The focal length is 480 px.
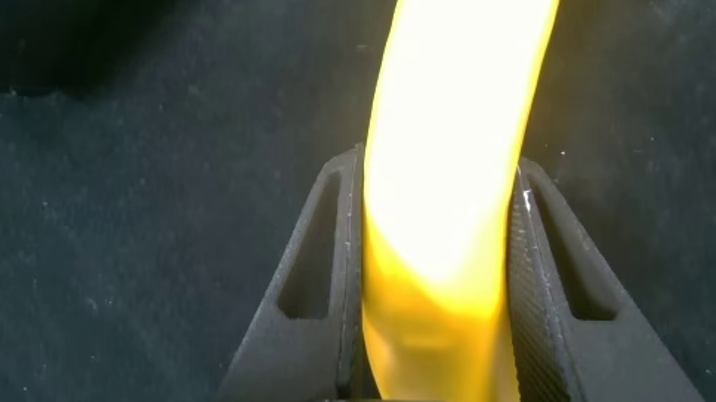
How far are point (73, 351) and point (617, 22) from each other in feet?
0.55

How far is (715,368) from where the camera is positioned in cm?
12.1

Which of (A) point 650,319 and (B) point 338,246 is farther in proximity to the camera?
(A) point 650,319

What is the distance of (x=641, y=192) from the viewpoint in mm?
117

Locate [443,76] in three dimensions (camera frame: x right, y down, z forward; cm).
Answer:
(1.7, -2.4, 9.2)

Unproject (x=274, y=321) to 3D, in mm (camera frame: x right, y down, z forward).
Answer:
(-13, 19, 77)

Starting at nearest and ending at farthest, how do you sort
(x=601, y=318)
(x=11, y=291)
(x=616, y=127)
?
(x=601, y=318)
(x=616, y=127)
(x=11, y=291)

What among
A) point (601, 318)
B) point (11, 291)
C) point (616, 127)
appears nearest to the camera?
point (601, 318)

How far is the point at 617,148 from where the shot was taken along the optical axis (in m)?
0.12

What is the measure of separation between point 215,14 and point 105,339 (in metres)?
0.09

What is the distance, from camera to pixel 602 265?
0.08 m

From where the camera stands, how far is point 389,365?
0.10m

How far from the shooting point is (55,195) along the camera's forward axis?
0.428 feet

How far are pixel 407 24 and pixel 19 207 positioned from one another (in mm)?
111

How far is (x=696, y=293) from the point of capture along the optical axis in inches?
4.68

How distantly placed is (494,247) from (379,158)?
1.14 inches

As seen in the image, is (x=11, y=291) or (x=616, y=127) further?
(x=11, y=291)

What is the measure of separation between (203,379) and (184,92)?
77mm

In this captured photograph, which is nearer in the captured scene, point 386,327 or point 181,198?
point 386,327

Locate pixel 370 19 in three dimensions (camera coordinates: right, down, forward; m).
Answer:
(0.003, -0.044, 0.117)

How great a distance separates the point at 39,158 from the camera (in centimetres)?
12.9

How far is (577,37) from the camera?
0.11 meters

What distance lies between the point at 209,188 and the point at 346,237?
0.05 meters
